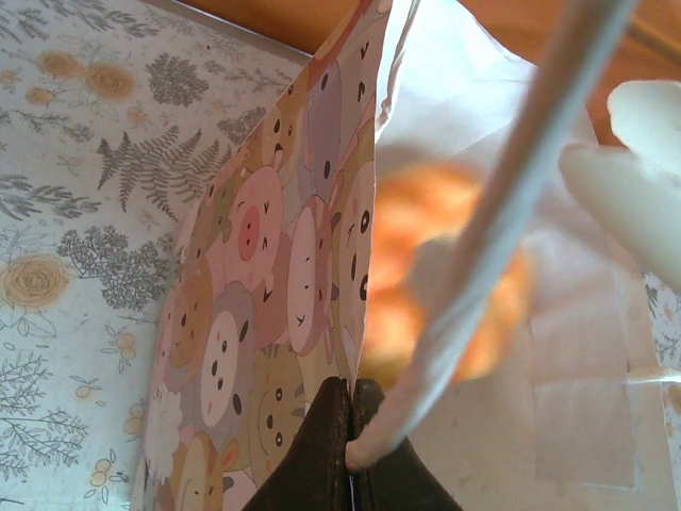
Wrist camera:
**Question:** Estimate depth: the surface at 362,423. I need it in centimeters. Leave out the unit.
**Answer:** 7.1

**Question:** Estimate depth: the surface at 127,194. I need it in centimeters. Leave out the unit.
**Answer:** 34.9

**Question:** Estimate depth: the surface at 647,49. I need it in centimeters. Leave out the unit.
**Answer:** 50.4

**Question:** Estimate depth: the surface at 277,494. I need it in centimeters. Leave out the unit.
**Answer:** 5.3

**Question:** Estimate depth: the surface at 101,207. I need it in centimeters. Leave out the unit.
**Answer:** 33.6

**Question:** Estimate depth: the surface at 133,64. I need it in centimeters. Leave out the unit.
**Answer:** 39.3

